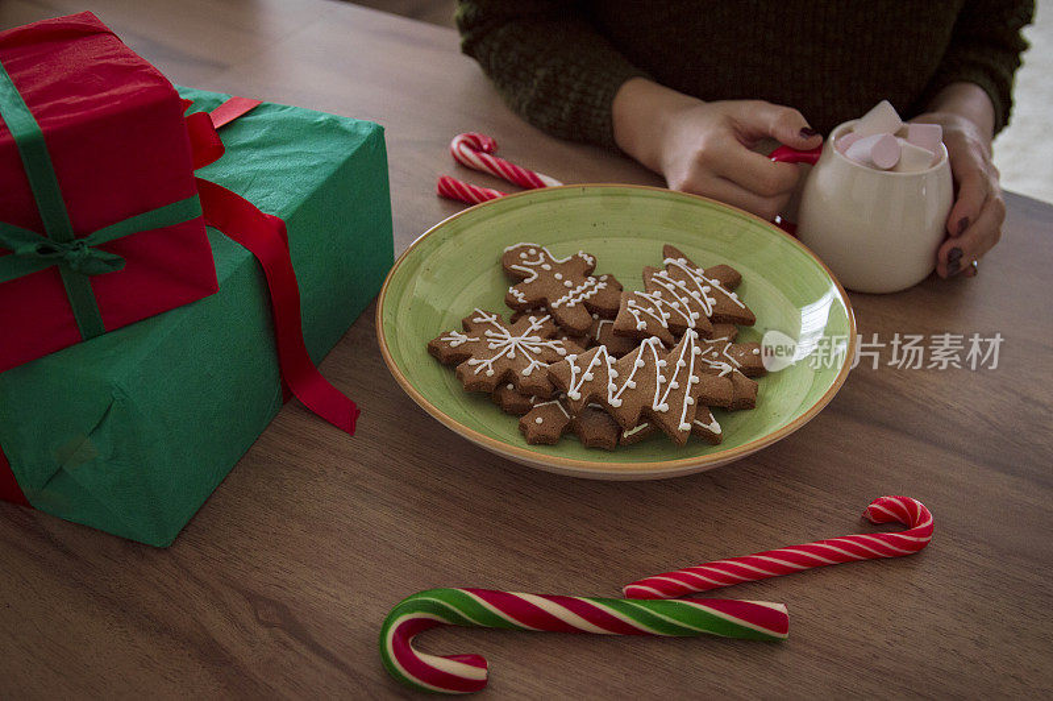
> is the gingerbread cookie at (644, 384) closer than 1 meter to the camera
Yes.
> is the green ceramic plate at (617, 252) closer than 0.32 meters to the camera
No.
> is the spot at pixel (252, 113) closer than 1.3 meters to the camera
Yes.
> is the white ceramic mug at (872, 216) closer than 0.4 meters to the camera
No.
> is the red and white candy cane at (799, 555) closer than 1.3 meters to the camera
Yes.
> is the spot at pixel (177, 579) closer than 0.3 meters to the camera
No.
